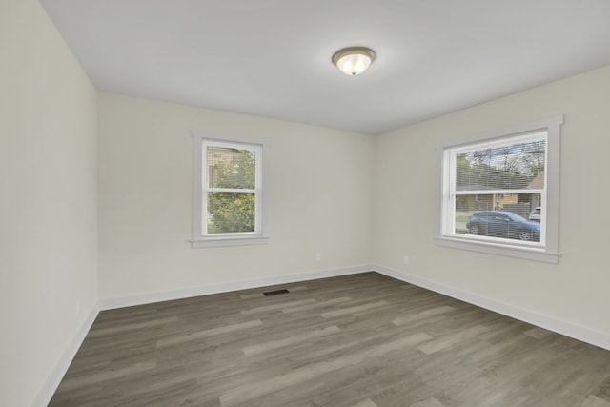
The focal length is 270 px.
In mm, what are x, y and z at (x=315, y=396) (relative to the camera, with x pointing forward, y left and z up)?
(1825, -68, -1311)

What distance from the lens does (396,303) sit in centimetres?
352

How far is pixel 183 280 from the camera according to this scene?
3654 millimetres

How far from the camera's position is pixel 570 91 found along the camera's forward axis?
2709mm

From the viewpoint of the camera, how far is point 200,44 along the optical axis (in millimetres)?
2211

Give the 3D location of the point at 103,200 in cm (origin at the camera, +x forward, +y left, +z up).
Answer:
(321, 240, 3)

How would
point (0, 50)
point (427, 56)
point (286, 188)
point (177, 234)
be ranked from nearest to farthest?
point (0, 50), point (427, 56), point (177, 234), point (286, 188)

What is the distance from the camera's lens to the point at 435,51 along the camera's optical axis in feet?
7.48

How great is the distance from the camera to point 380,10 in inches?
70.7

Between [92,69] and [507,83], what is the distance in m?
4.23

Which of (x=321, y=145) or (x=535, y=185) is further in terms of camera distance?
(x=321, y=145)

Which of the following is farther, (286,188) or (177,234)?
(286,188)

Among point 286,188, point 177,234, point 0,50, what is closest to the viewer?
point 0,50

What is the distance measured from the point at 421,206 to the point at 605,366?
2.53m

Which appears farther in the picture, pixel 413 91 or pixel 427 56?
pixel 413 91

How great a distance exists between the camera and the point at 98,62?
8.22ft

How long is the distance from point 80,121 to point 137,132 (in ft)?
2.70

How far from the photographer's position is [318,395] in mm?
1845

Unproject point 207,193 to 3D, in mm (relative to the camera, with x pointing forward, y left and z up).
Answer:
(3838, 1392, 149)

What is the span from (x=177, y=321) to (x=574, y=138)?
4.52m

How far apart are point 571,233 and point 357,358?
2.49 m

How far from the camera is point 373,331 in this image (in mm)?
2773

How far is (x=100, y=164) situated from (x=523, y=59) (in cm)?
451
